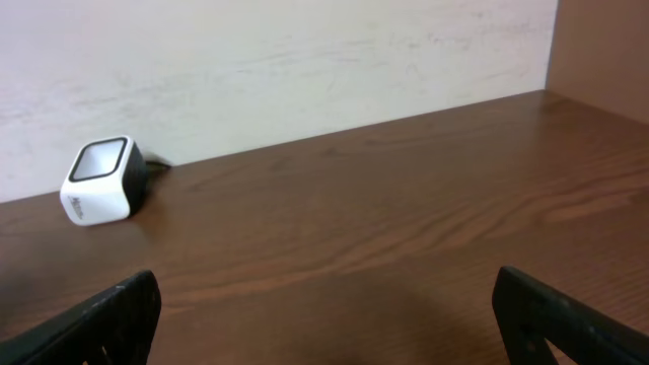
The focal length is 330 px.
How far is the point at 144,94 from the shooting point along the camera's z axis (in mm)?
534

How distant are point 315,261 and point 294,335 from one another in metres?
0.085

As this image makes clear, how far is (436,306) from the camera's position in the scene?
0.894ft

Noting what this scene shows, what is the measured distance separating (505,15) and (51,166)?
83.2 cm

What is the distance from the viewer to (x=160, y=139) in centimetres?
57.4

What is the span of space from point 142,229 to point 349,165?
1.001 feet

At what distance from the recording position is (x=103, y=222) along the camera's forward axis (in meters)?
0.470

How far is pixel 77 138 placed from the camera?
551 mm

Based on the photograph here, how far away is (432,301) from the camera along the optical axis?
0.278 meters

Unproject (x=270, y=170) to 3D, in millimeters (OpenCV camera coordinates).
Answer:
(-82, -17, 531)

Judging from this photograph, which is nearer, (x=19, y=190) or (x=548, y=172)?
(x=548, y=172)

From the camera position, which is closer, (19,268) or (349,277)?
(349,277)

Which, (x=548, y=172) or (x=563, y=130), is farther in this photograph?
(x=563, y=130)

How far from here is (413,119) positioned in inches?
24.40

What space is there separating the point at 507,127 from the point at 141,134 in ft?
2.023

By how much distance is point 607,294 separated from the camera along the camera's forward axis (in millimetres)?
258

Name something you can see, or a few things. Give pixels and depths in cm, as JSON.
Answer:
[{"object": "pale wall", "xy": [305, 50], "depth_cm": 54.1}, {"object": "scanner", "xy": [101, 180], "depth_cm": 44.7}]

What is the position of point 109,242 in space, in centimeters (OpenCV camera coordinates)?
(-27.9, 8.1, 42.9)
